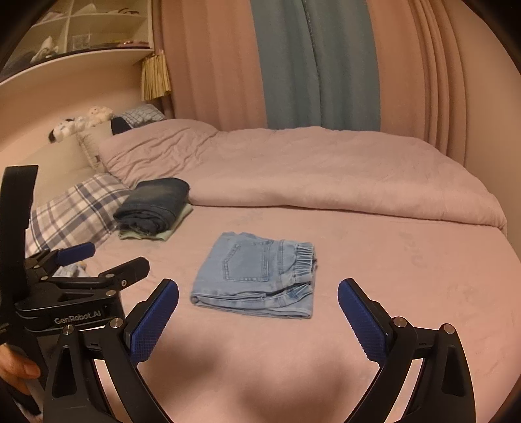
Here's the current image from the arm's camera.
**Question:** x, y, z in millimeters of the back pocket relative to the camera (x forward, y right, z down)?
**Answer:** (404, -27, 86)

